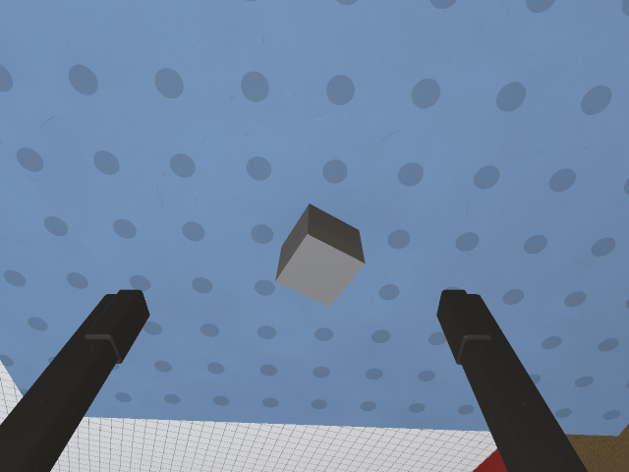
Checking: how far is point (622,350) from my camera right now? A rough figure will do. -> Its depth is about 9 in.
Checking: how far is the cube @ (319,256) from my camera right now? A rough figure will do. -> Its depth is about 6 in.
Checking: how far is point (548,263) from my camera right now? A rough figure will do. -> Its depth is about 7 in.
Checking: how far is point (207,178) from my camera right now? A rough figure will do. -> Its depth is about 7 in.
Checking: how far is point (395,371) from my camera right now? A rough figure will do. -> Its depth is about 9 in.
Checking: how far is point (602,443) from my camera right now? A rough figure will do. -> Its depth is about 72 in.
